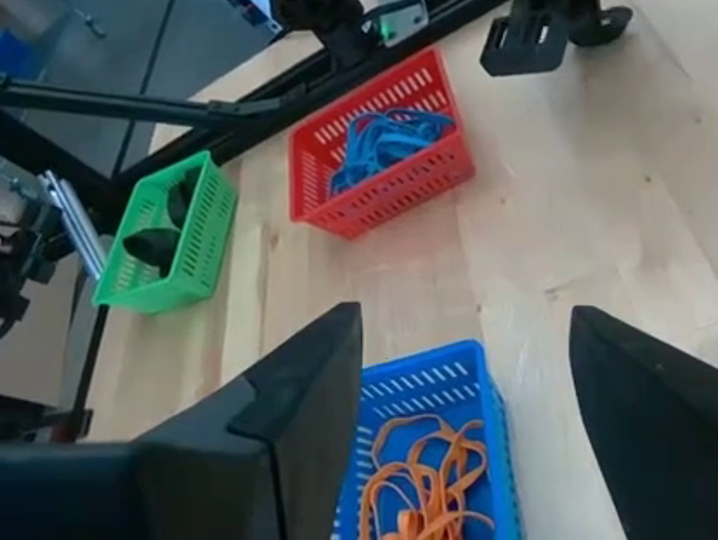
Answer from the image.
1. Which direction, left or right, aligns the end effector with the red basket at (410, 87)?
Left.
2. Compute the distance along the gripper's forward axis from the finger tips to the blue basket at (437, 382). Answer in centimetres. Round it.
18cm.
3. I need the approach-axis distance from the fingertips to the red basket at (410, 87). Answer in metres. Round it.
0.40m.
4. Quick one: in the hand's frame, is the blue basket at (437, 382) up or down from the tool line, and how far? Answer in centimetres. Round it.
14cm down.
